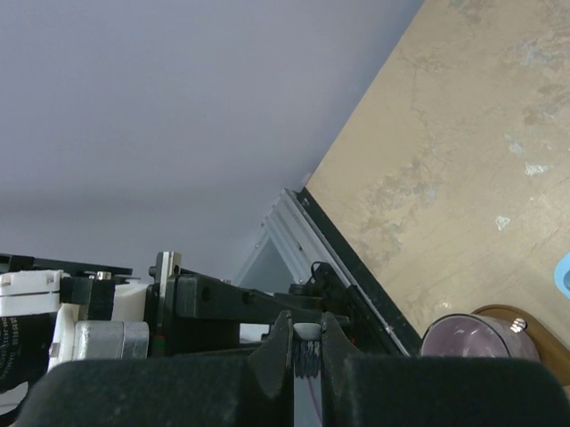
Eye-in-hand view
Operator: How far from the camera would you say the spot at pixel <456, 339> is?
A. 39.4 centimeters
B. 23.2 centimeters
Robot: A
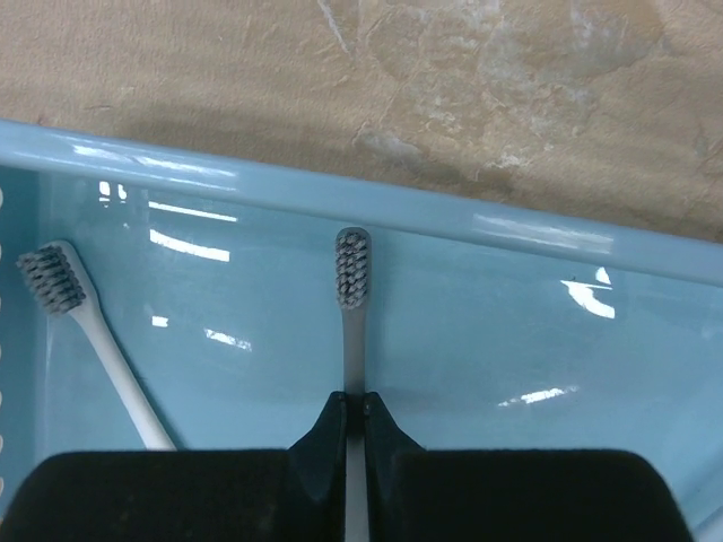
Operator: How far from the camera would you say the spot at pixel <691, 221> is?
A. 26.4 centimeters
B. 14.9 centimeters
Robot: B
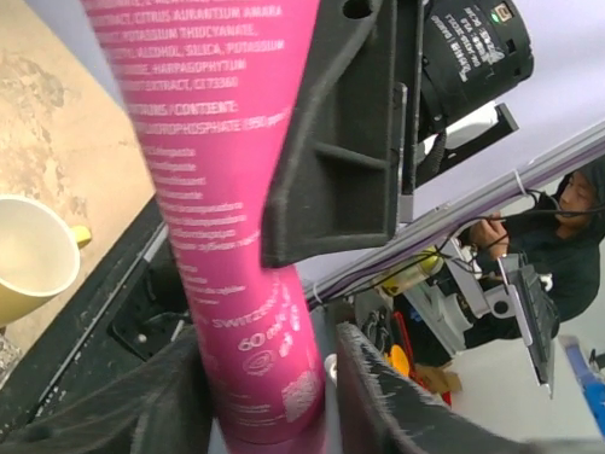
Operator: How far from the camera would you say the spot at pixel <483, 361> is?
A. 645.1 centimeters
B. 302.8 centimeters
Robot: B
